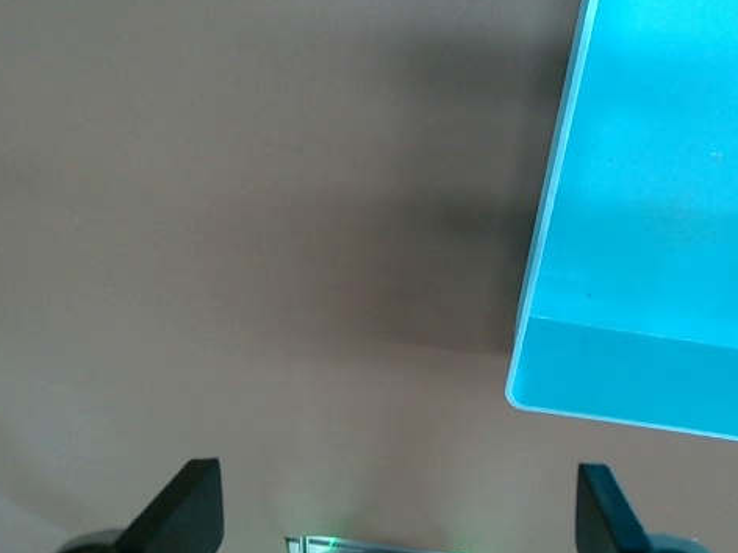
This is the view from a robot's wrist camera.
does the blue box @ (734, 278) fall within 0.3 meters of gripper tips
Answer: No
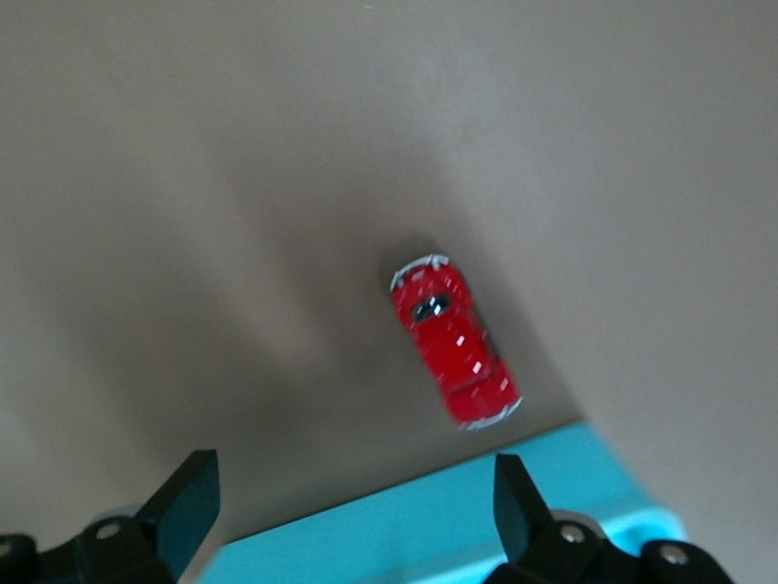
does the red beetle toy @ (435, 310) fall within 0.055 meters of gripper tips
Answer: No
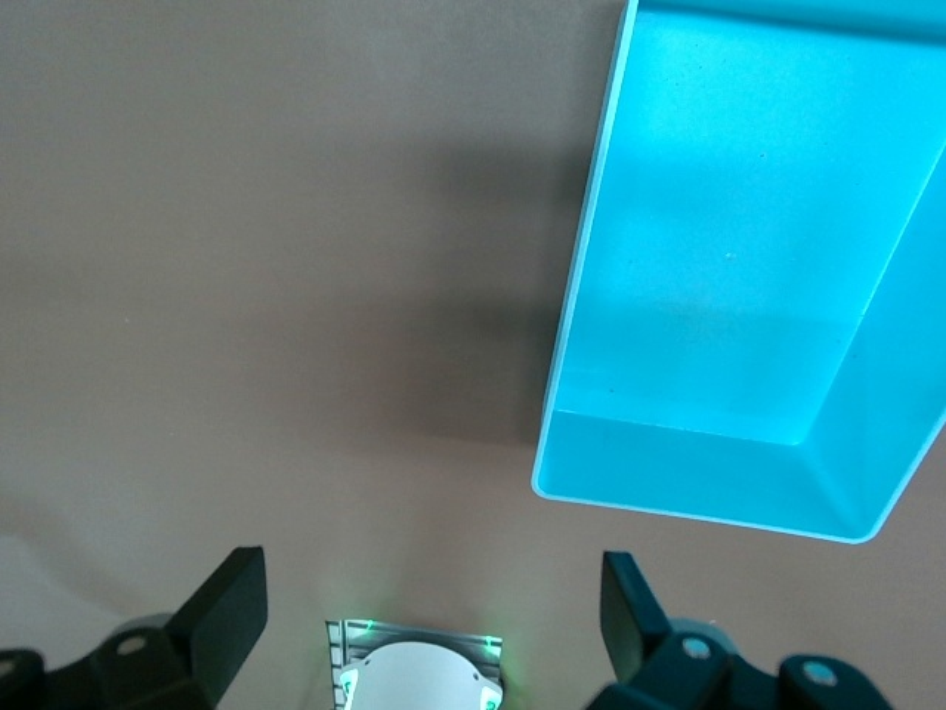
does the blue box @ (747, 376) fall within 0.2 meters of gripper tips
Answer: No
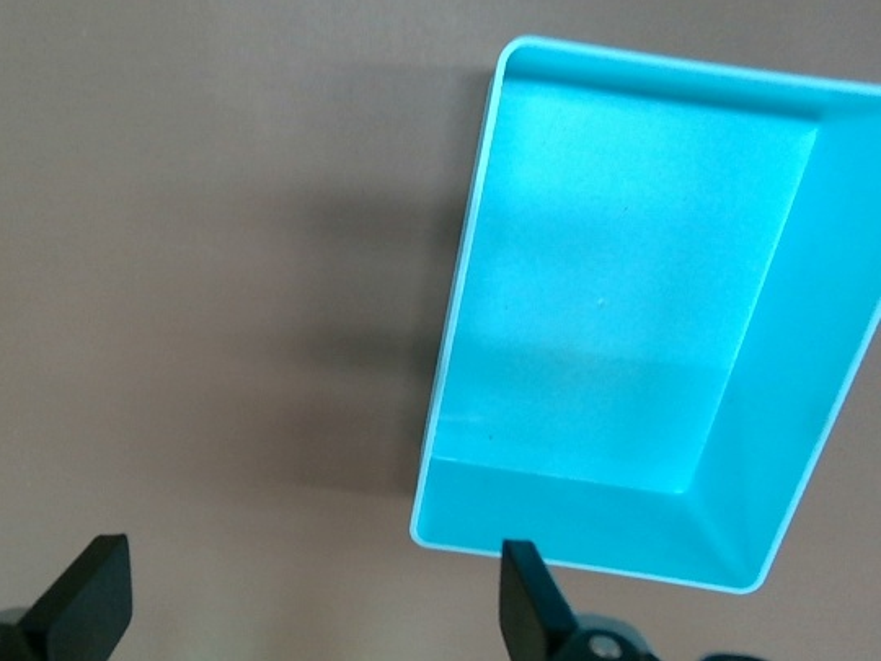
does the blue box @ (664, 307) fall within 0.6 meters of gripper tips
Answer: Yes
